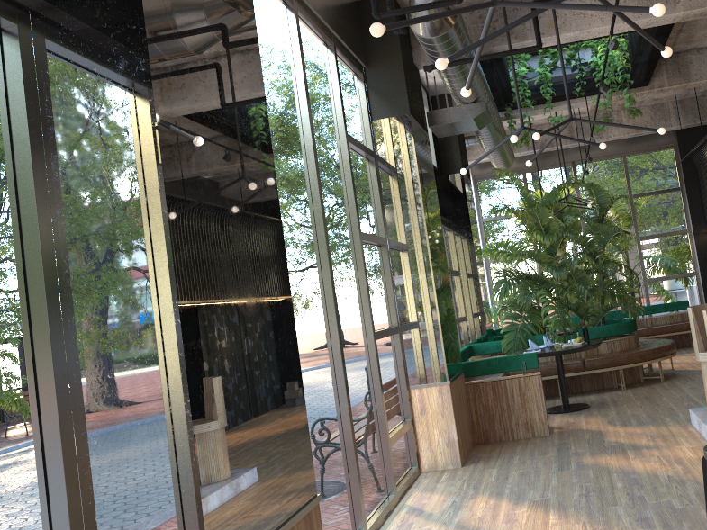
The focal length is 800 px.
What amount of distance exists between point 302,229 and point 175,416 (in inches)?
111

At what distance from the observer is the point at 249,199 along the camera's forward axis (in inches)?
126

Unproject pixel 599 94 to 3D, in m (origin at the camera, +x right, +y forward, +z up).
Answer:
(2.39, 7.53, 1.67)

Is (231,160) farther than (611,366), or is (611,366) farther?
(611,366)

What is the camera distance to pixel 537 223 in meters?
11.5

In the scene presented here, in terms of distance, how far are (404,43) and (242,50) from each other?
183 inches

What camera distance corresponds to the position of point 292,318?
3.48 meters

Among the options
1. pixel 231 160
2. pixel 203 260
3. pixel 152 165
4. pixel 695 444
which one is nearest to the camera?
pixel 152 165

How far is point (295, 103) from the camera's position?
5.50m

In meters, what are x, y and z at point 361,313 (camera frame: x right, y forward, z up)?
(0.07, 6.37, -0.38)

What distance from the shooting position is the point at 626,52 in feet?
30.2

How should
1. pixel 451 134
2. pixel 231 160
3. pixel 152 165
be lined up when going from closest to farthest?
pixel 152 165 < pixel 231 160 < pixel 451 134

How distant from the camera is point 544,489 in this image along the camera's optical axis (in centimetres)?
594

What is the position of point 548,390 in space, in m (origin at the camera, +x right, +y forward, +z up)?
(2.67, 10.79, -1.72)

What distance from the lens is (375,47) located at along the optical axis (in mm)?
7517

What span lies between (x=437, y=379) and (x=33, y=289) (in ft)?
16.8

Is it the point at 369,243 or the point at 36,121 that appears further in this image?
the point at 369,243

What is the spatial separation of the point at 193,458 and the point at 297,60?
3679 millimetres

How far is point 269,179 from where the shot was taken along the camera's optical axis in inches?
136

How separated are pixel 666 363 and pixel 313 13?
886 centimetres

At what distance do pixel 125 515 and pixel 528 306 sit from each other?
29.2 feet

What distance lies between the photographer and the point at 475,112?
820cm

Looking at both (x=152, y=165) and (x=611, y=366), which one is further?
(x=611, y=366)
